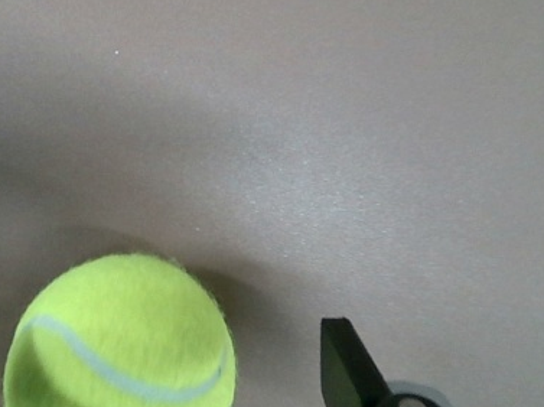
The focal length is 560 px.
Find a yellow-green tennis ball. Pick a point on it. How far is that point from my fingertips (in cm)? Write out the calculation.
Where the fingertips would meet: at (158, 339), depth ≈ 16.4 cm
Yellow-green tennis ball: at (120, 380), depth ≈ 14.3 cm
Forward = object depth − fingertip depth = 14.3 − 16.4 = -2.1 cm
Right of the fingertips ≈ -0.8 cm
Down from the fingertips ≈ 0.3 cm
Straight-line distance = √(forward² + right² + down²) = √((-2.1)² + (-0.8)² + 0.3²) = 2.3 cm
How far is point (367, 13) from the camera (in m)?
0.213
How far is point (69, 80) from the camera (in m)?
0.207
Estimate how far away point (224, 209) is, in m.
0.207
